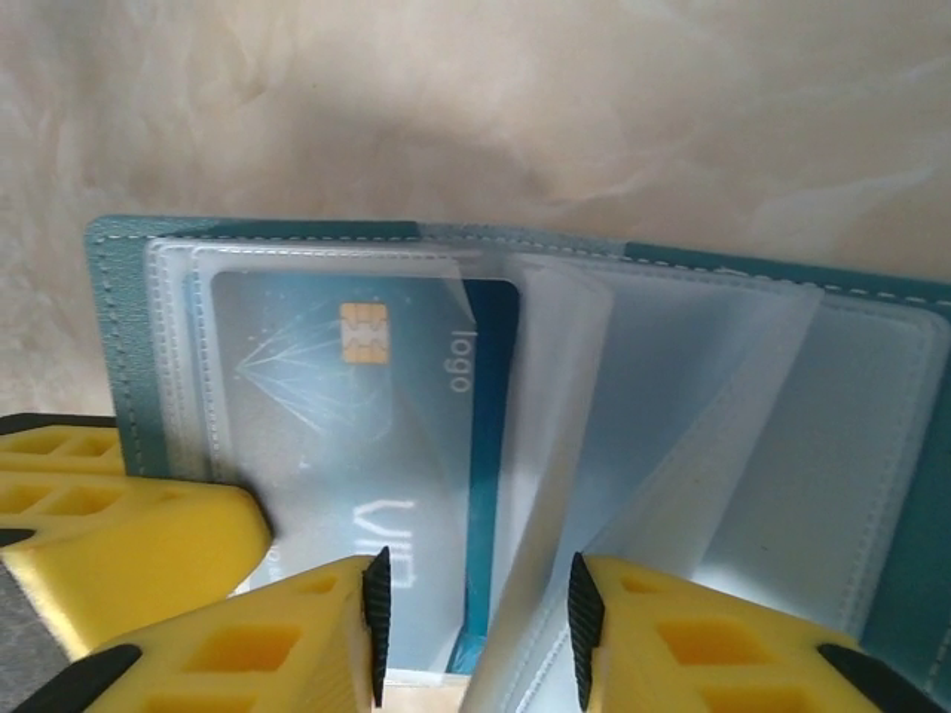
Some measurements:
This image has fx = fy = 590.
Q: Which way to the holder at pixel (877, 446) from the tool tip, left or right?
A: To grasp the holder at pixel (877, 446), the jaws have to slide right.
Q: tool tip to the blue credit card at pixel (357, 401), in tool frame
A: Your fingertips get to the blue credit card at pixel (357, 401) if you move the hand 0.9 in left, 0.8 in up and 0.9 in forward.
